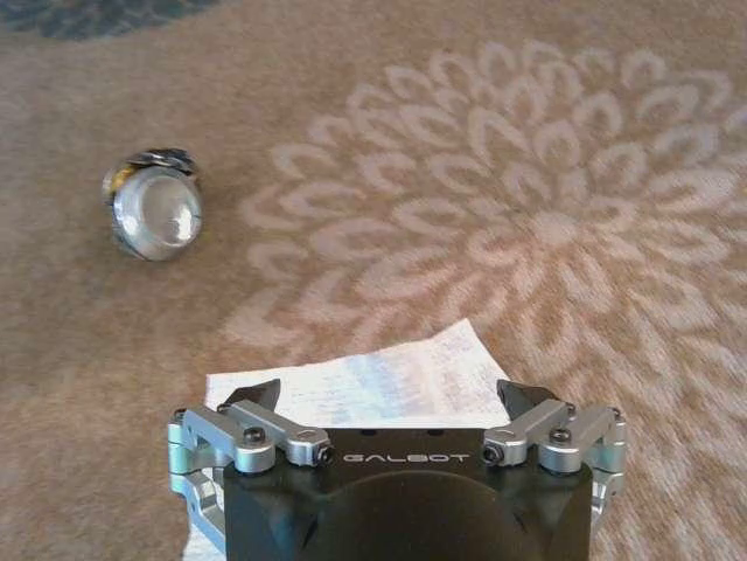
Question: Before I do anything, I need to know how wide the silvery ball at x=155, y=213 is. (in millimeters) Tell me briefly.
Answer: Measured across, the silvery ball at x=155, y=213 comes to 59 millimeters.

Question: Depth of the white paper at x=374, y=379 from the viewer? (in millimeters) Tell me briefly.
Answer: The distance between the lens and the white paper at x=374, y=379 is 273 millimeters.

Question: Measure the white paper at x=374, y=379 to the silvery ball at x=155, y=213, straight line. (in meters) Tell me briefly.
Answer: From the white paper at x=374, y=379 to the silvery ball at x=155, y=213 it is 0.181 meters.

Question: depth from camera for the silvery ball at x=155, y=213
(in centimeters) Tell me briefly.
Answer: The depth of the silvery ball at x=155, y=213 is 30.4 centimeters.

